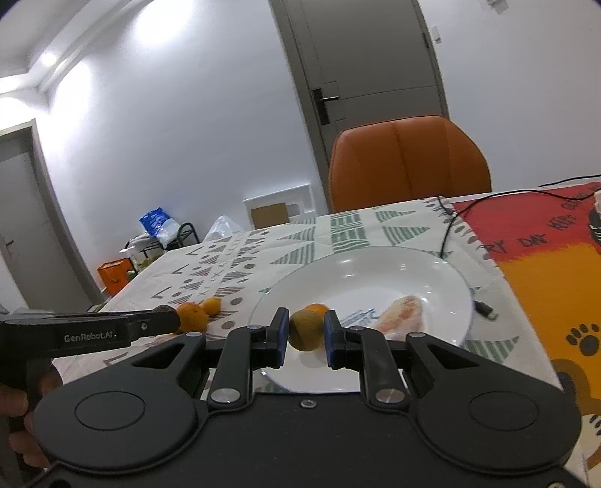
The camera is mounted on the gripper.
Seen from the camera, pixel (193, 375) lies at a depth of 7 centimetres.
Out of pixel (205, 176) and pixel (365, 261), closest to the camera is pixel (365, 261).
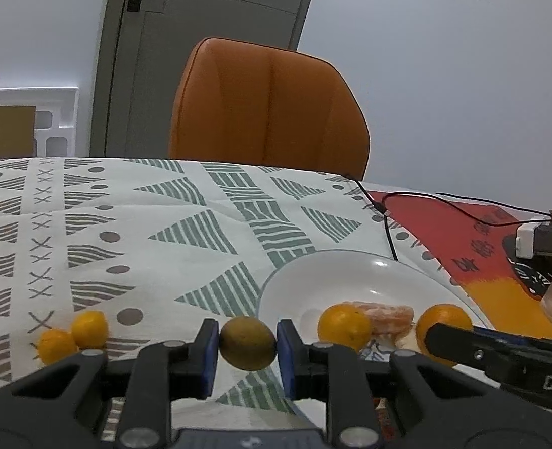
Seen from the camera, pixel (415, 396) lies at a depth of 7 centimetres.
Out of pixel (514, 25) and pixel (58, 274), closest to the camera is pixel (58, 274).
